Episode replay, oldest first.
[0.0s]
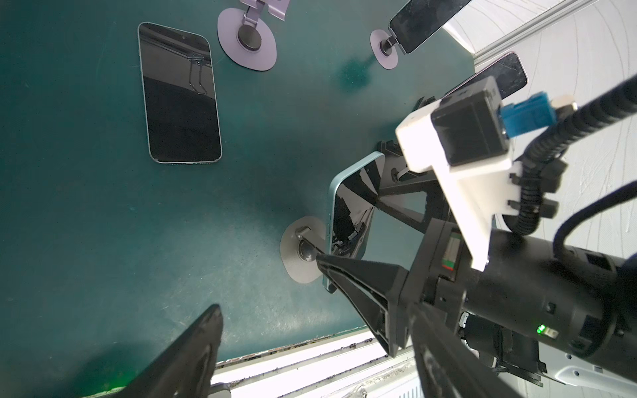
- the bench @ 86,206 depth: 20.4 cm
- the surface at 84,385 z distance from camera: 18.9 cm
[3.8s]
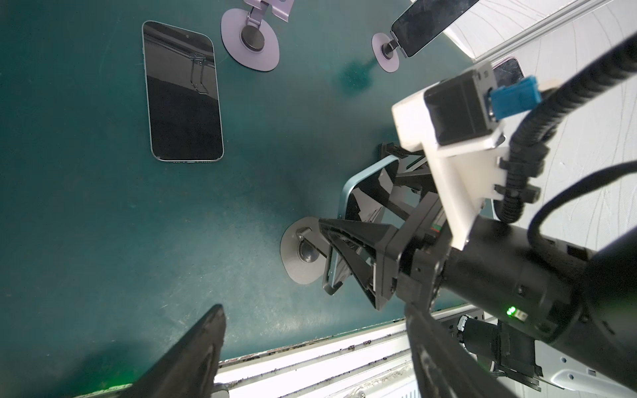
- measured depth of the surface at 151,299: 21.9 cm
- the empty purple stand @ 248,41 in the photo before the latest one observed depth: 30.9 cm
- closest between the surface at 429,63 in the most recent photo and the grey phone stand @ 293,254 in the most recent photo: the grey phone stand @ 293,254 in the most recent photo
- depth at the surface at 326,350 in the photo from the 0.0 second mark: 31.4 cm
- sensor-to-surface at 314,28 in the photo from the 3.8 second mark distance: 38.8 cm
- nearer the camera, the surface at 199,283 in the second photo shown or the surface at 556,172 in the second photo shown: the surface at 199,283 in the second photo shown
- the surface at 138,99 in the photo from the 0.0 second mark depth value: 23.6 cm
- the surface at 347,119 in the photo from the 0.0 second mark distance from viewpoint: 40.0 cm
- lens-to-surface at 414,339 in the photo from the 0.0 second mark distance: 9.2 cm
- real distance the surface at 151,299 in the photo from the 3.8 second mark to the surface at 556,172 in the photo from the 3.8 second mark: 92.1 cm
